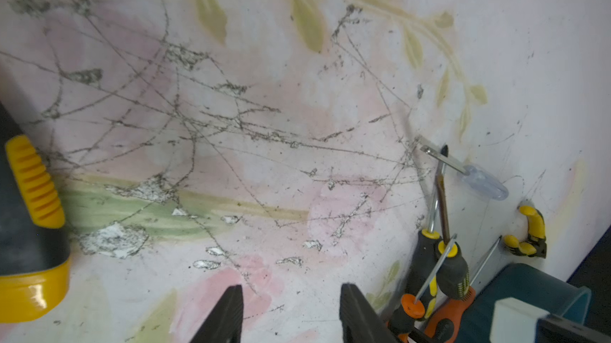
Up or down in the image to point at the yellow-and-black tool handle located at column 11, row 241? up
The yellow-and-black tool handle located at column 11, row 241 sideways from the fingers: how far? 10.2cm to the left
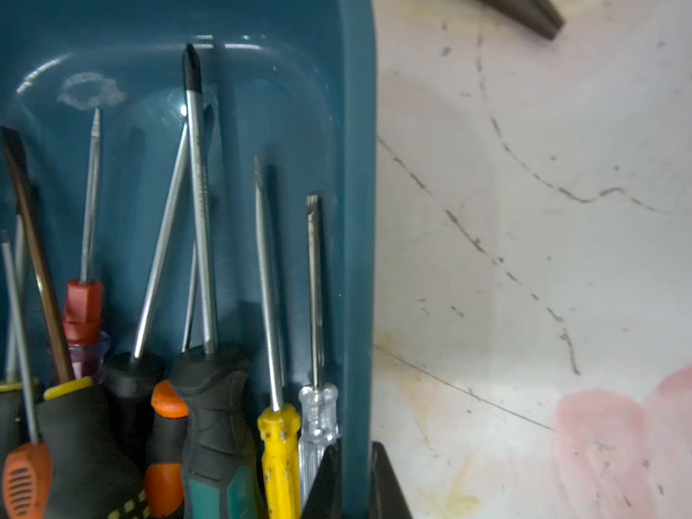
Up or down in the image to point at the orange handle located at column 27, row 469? down
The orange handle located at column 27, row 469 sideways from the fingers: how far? 11.4cm to the left
